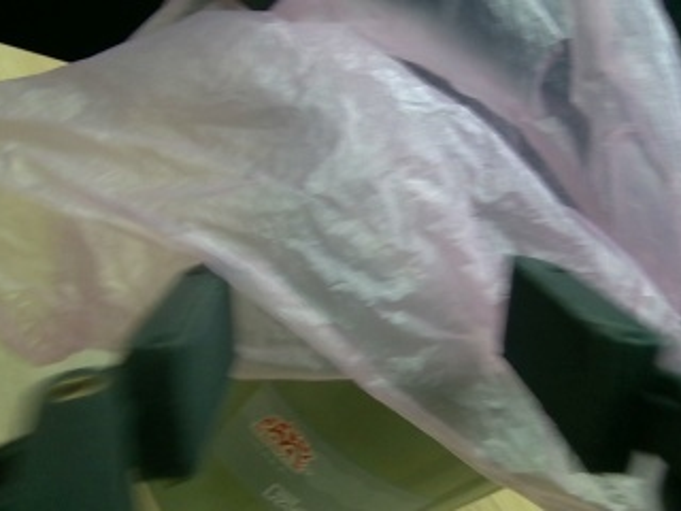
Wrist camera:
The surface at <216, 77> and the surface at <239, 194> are 33 mm apart.
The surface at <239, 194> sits 106 mm from the camera.
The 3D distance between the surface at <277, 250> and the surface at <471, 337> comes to 48 mm.
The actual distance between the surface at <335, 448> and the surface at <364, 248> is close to 95 mm.
